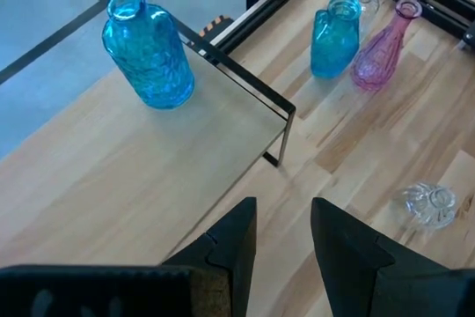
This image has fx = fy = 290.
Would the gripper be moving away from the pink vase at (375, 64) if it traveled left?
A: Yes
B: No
A
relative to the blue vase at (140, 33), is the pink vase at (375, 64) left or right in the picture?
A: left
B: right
B
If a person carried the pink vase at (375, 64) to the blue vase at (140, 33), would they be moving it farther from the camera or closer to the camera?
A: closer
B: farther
A
